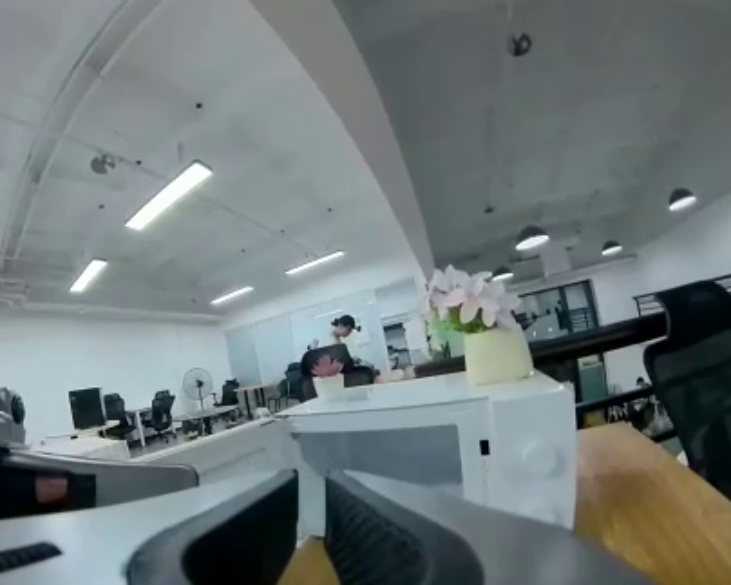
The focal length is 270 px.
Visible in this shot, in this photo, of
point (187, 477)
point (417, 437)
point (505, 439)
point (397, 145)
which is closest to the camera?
point (187, 477)

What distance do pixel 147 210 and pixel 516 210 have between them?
4.99 m

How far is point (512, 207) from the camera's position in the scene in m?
4.20

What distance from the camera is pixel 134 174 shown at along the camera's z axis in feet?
7.33

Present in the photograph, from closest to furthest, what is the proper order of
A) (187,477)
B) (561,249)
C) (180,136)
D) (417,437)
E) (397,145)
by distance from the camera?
(187,477) → (417,437) → (397,145) → (180,136) → (561,249)

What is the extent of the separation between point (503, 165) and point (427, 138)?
3.982 feet

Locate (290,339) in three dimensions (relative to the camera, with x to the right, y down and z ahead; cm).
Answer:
(-145.7, 90.6, 513.2)

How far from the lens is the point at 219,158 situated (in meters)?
2.60

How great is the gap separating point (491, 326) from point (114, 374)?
5658 mm

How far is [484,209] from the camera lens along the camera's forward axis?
4159 mm

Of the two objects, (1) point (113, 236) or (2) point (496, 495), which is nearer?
(2) point (496, 495)

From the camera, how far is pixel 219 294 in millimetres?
5186

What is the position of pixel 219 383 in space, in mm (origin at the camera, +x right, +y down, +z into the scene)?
(-2989, 1831, 4887)

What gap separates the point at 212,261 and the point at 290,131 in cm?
289.3

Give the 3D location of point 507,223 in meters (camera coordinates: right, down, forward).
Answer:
(2.439, -1.210, 4.610)

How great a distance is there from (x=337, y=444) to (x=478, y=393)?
38.7cm

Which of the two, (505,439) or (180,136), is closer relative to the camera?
(505,439)

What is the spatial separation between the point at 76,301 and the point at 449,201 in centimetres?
612.9

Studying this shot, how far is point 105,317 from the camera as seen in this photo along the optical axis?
142.50 inches

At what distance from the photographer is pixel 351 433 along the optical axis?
2.010 feet

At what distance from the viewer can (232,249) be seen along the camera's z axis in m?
4.28

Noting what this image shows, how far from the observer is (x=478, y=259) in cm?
561.9

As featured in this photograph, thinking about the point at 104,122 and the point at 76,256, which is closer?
the point at 104,122
